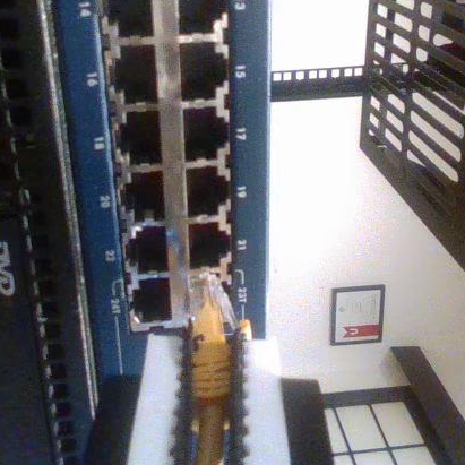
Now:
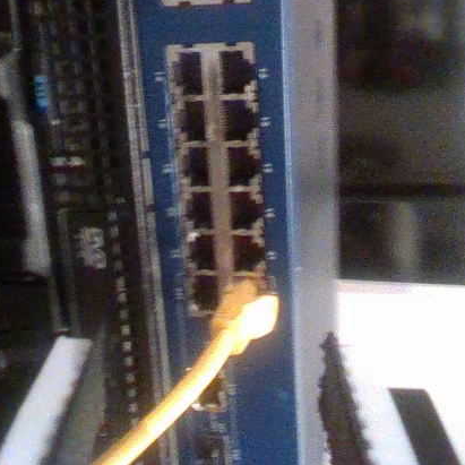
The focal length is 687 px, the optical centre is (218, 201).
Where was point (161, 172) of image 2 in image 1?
[89, 149]
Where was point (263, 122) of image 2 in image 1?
[237, 73]
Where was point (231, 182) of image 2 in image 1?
[189, 156]
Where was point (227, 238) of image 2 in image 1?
[183, 228]
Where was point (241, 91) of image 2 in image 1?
[208, 29]
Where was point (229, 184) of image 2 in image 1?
[186, 159]
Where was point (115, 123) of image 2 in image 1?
[28, 87]
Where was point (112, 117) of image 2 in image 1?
[22, 76]
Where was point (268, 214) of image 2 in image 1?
[239, 194]
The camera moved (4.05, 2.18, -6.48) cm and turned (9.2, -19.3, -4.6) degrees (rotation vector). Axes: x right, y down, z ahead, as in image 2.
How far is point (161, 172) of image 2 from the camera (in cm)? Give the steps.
Same point in image 1: (89, 149)
Lens distortion: small
Without the rotation = (89, 149) rotated by (-9.2, 19.3, 4.6) degrees = (323, 260)
Shift in x = 323 - 161 = 162 px
Pixels from centre = 323 - 218 = 105 px
Depth = (focal length * move right - pixels from centre * move ahead) / shift = (687 * 4.05 - 105 * (-6.48)) / 162 = (2782.35 - (-680.4)) / 162 = 3462.75 / 162 = 21.4 cm
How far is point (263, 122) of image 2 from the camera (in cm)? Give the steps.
Same point in image 1: (237, 73)
Lens distortion: small
Without the rotation = (237, 73) rotated by (-9.2, 19.3, 4.6) degrees = (484, 192)
Shift in x = 484 - 263 = 221 px
Pixels from centre = 484 - 218 = 266 px
Depth = (focal length * move right - pixels from centre * move ahead) / shift = (687 * 4.05 - 266 * (-6.48)) / 221 = (2782.35 - (-1723.68)) / 221 = 4506.03 / 221 = 20.4 cm
